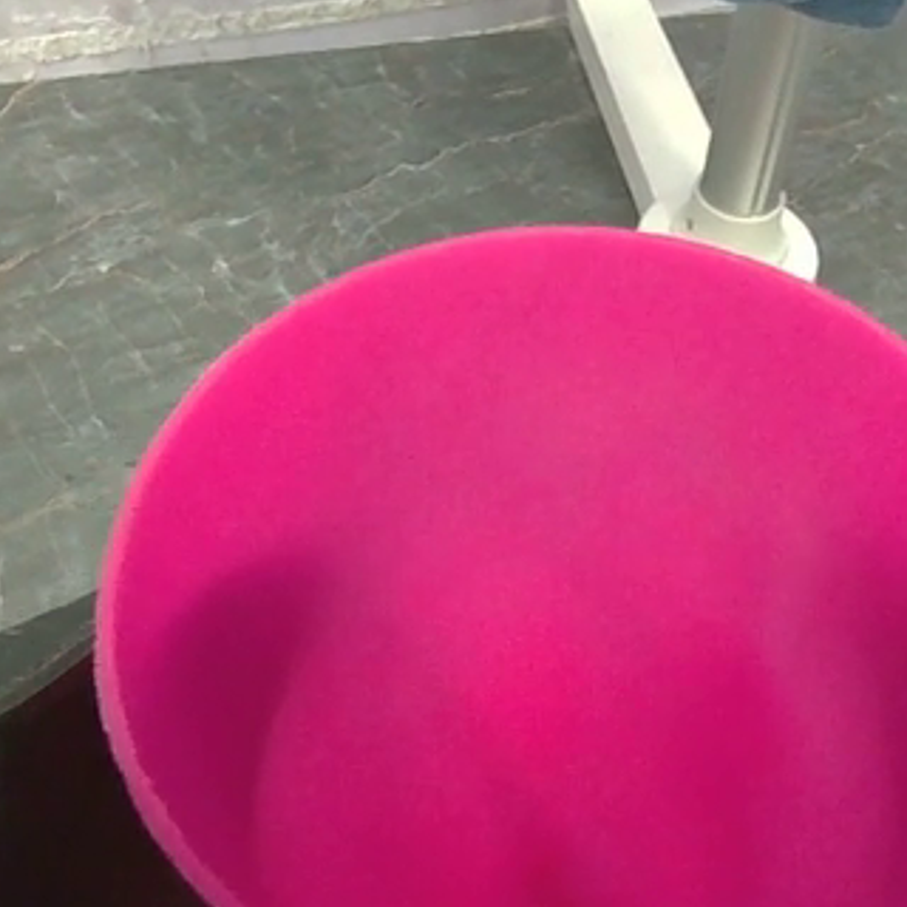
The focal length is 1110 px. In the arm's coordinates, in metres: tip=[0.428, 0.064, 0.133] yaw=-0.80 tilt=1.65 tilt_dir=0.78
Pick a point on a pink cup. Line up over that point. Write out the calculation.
Pink cup: at (556, 641)
Spot straight below the gripper: (598, 542)
Error right in the picture: about -0.005 m
Error up in the picture: about -0.015 m
Picture right, in the arm's axes = (cos(yaw), sin(yaw)) = (cos(-0.80), sin(-0.80)) = (0.697, -0.717)
Picture up, in the arm's axes = (-sin(yaw), cos(yaw)) = (0.717, 0.697)
Move = error right * picture right + error up * picture up = -0.005 * (0.697, -0.717) + (-0.015) * (0.717, 0.697) = (-0.014, -0.007) m
New position = tip + move = (0.428, 0.064) + (-0.014, -0.007) = (0.414, 0.057) m
Distance to move = sqrt((-0.014)^2 + (-0.007)^2) = 0.016 m
Lined up before the move (within 0.02 m)? 0.016 < 0.02, so yes
